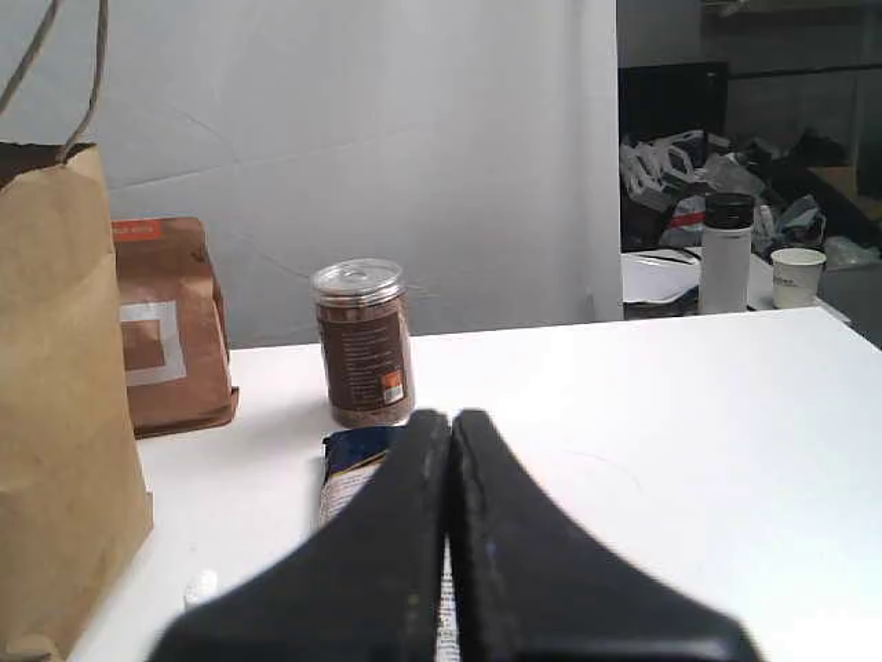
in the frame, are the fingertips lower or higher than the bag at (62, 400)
lower
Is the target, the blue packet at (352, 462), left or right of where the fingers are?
left
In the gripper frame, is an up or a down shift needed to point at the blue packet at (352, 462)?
down
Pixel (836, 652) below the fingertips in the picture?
yes
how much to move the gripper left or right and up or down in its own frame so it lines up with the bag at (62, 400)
left: 17.7 centimetres; down: 8.2 centimetres
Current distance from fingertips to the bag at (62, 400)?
27.1 centimetres
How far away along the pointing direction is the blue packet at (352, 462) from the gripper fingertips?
31.3 centimetres
